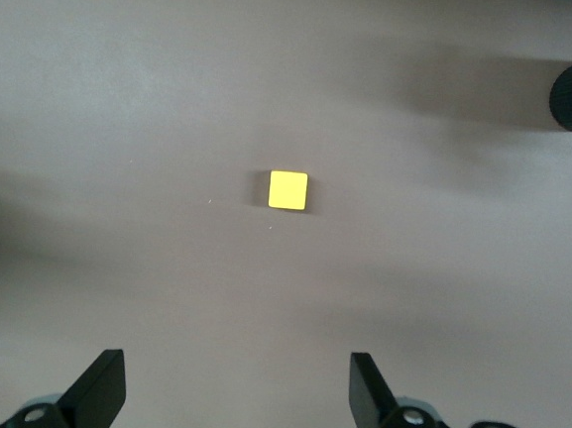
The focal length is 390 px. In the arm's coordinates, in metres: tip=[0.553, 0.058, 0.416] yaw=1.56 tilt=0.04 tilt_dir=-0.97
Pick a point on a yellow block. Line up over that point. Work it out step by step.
Yellow block: at (288, 189)
Going straight down, the gripper lands at: (265, 223)
Gap right in the picture ≈ 0.034 m
Gap up in the picture ≈ 0.052 m
Picture right, in the arm's axes = (cos(yaw), sin(yaw)) = (cos(1.56), sin(1.56)) = (0.011, 1.000)
Picture up, in the arm's axes = (-sin(yaw), cos(yaw)) = (-1.000, 0.011)
Move = gap right × picture right + gap up × picture up = 0.034 × (0.011, 1.000) + 0.052 × (-1.000, 0.011) = (-0.052, 0.035) m
Goal = tip + move = (0.553, 0.058) + (-0.052, 0.035) = (0.501, 0.093) m
Distance to move = √((-0.052)² + 0.035²) = 0.063 m
Already lined up (within 0.02 m)? 0.063 ≥ 0.02, so no
